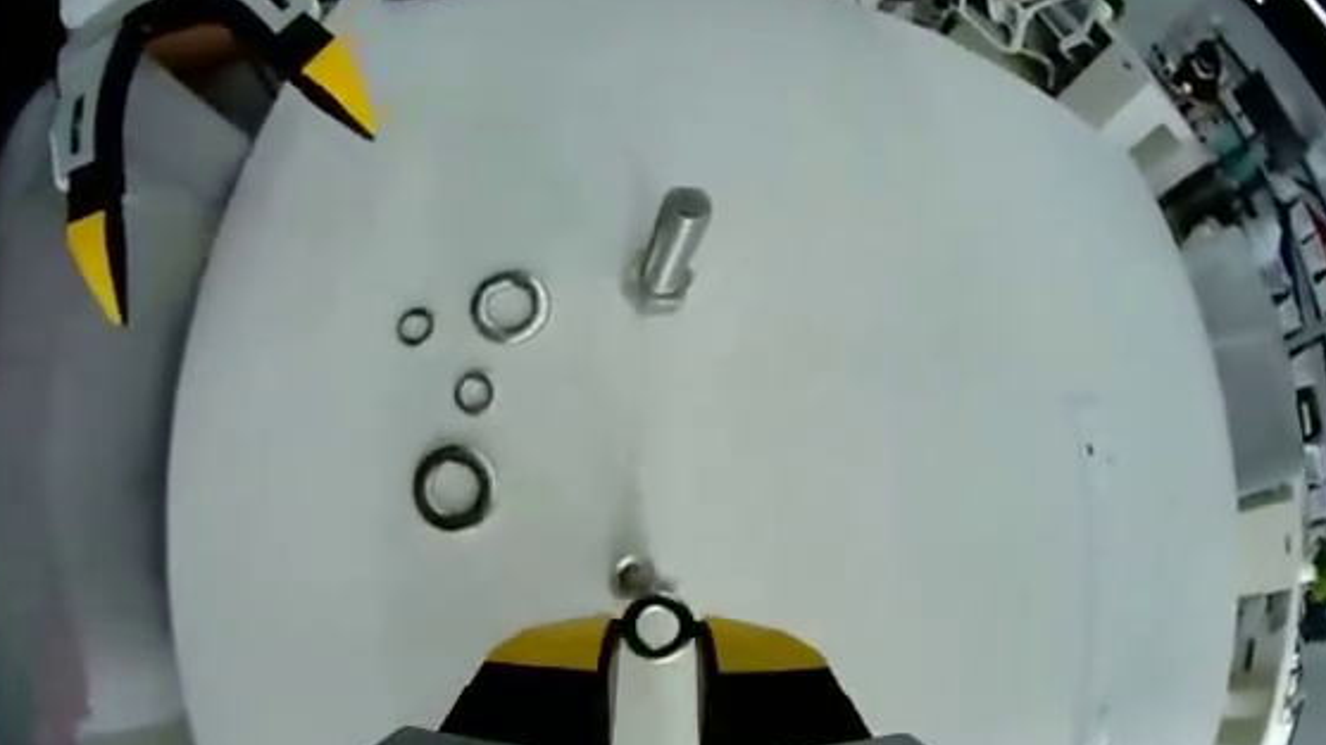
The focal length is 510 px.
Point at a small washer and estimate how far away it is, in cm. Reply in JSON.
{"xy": [508, 282], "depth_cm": 22.6}
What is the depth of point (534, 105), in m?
0.261
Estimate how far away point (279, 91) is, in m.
0.243
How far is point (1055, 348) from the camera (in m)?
0.283
